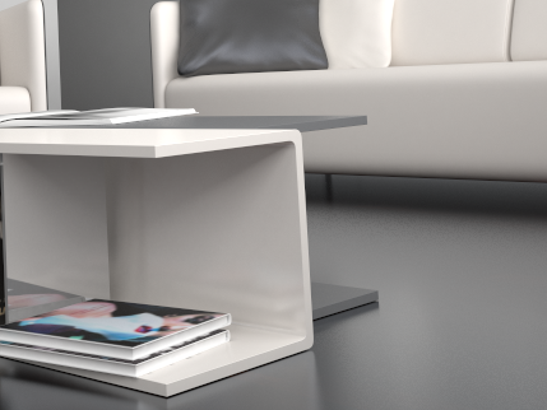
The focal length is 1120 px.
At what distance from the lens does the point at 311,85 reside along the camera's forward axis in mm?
3591

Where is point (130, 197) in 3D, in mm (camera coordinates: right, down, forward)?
(-239, -11, 1911)

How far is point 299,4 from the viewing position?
13.4ft

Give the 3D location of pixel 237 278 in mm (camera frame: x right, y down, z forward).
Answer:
(-56, 108, 1772)

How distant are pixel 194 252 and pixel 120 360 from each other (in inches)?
12.9

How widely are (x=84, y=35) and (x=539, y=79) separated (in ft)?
18.4

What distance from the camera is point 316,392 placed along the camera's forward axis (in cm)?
149

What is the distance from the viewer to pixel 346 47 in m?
4.04

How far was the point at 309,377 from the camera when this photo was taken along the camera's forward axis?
1562mm

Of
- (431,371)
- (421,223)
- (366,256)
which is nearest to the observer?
(431,371)

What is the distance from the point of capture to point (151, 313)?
173cm

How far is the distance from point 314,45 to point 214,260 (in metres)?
2.33

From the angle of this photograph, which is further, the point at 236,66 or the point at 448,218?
the point at 236,66

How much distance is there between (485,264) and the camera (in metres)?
2.32

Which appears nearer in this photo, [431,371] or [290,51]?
[431,371]

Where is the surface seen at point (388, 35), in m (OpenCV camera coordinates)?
(0.41, -0.60, 4.00)

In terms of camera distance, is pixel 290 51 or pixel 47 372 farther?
pixel 290 51

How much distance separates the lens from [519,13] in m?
3.76

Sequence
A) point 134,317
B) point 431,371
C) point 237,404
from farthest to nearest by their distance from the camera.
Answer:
point 134,317 → point 431,371 → point 237,404

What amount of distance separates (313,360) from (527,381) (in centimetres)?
29

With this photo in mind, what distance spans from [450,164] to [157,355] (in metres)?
1.90

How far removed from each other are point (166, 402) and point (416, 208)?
180 centimetres

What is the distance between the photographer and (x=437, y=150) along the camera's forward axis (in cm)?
333
